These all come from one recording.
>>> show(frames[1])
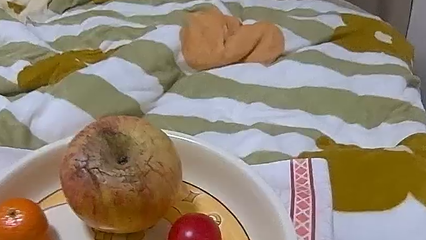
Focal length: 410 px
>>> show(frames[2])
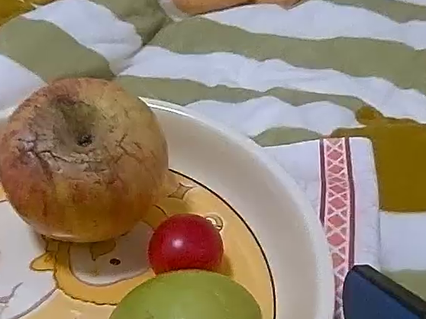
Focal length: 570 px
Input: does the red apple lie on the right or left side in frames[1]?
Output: left
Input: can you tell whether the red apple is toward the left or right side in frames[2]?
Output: left
